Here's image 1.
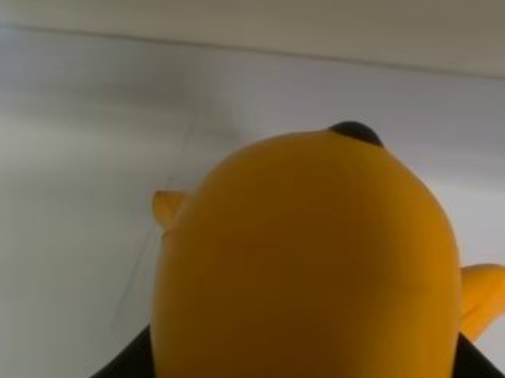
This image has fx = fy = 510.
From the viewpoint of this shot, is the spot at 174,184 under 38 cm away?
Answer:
Yes
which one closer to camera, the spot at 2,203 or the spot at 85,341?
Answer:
The spot at 85,341
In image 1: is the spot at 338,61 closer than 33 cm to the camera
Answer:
Yes
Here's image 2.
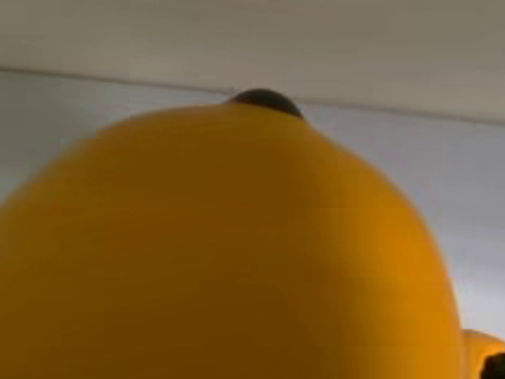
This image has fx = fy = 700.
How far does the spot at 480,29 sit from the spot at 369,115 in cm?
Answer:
4.7 cm
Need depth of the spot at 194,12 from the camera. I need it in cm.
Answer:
22.0 cm
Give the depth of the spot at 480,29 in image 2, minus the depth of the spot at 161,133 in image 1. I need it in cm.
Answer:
-3.6 cm
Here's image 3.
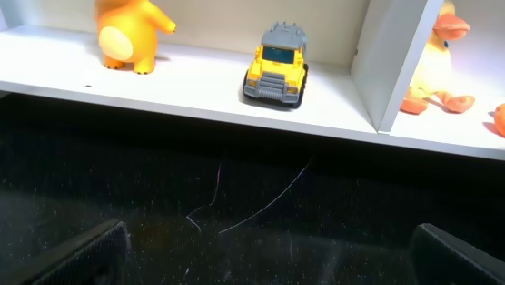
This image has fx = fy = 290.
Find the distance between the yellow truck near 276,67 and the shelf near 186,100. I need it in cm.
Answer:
9.9 cm
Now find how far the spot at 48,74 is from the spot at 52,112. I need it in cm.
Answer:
14.3 cm
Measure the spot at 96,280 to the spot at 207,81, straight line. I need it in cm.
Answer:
29.6 cm
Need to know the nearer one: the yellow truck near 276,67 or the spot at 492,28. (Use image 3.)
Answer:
The yellow truck near 276,67
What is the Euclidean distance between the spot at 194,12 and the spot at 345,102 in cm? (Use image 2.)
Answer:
6.1 cm
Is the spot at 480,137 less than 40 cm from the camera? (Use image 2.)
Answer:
Yes
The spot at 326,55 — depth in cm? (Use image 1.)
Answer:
25.4 cm
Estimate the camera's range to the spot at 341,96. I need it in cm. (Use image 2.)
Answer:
24.1 cm
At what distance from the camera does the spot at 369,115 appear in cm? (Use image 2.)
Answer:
24.3 cm
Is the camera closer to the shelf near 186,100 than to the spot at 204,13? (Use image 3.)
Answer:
Yes
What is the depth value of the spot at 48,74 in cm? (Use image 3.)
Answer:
33.0 cm
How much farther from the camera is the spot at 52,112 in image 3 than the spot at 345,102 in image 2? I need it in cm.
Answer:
20.5 cm
